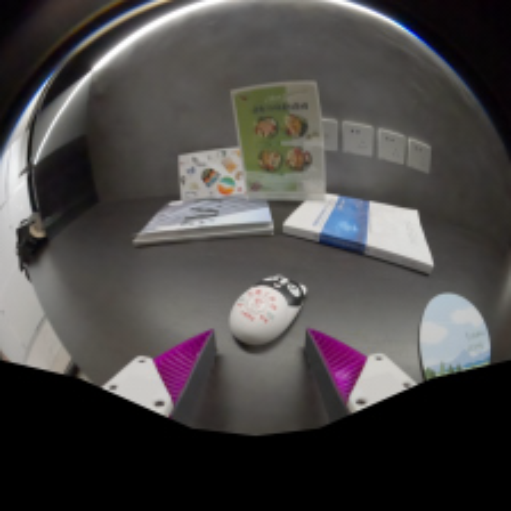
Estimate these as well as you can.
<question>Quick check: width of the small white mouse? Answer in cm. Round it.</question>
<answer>6cm</answer>
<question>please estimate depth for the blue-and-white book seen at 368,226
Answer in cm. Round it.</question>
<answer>35cm</answer>
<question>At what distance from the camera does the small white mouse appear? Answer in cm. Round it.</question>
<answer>20cm</answer>
